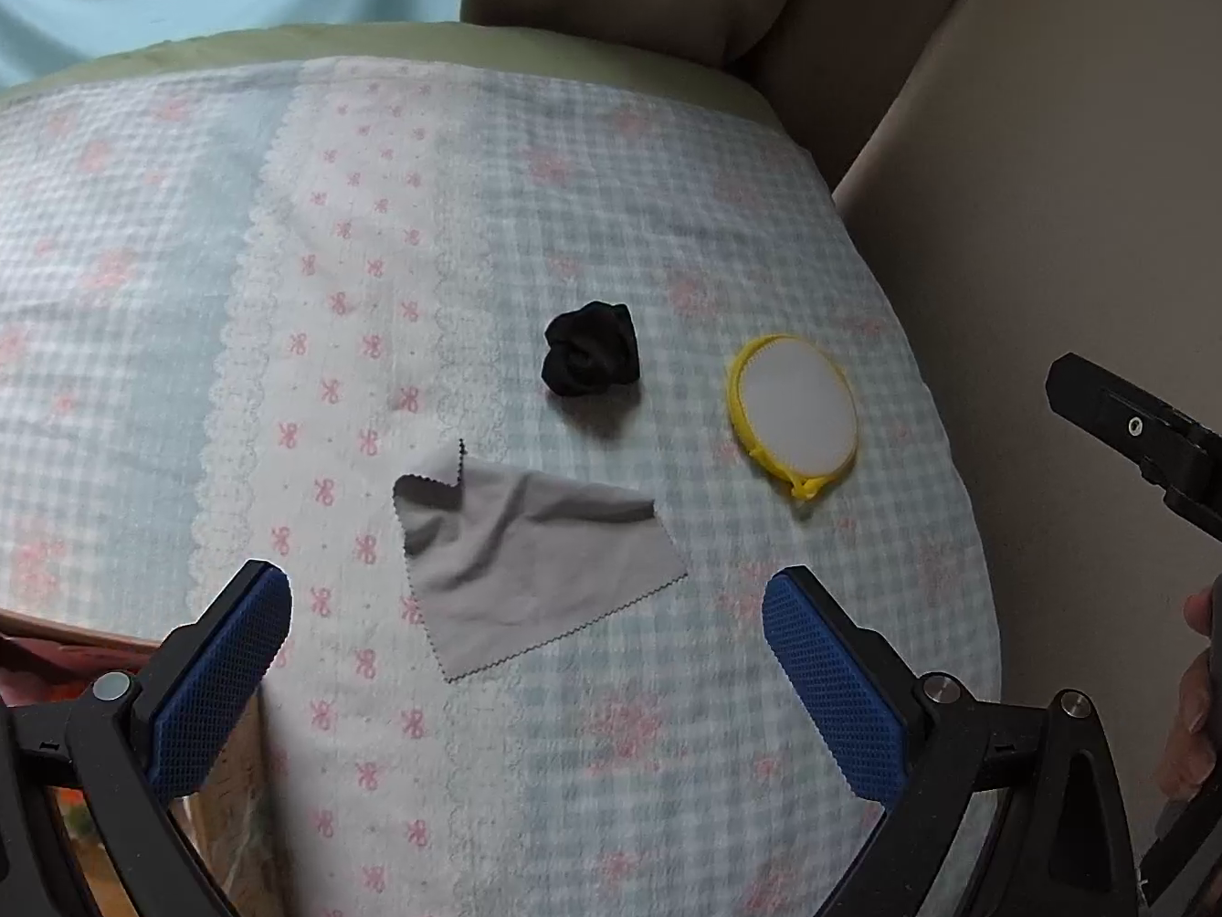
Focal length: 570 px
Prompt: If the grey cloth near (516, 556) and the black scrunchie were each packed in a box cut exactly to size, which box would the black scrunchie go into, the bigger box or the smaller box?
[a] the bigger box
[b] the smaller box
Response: b

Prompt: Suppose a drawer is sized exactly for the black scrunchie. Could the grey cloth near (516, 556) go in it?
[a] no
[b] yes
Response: a

